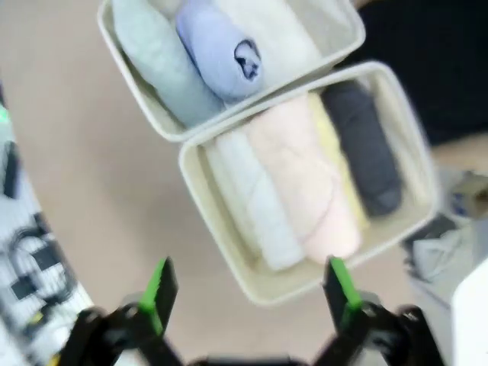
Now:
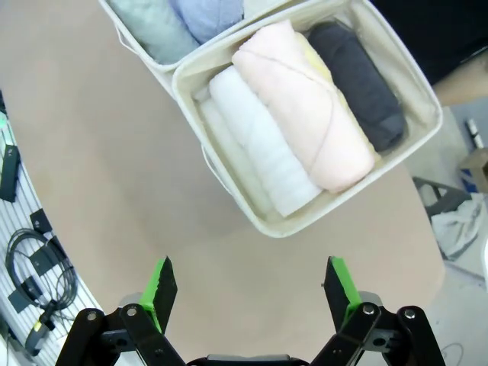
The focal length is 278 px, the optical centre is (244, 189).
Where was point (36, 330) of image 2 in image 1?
[38, 319]
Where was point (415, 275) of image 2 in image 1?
hidden
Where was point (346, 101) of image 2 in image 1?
[349, 169]
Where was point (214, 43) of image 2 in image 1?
[226, 118]
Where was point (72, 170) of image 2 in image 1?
[79, 194]
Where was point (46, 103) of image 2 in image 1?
[52, 121]
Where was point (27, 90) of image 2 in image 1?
[31, 103]
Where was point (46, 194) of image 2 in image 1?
[52, 211]
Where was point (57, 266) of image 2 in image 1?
[60, 264]
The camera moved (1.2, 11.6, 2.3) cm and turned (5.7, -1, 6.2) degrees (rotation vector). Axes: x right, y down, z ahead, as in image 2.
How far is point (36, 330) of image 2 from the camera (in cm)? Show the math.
In image 1: (38, 319)
Lens distortion: too large to triangulate
Depth by eye ≈ 52.6 cm
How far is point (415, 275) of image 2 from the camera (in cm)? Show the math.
In image 1: hidden, so can't triangulate
Depth by eye ≈ 43.8 cm
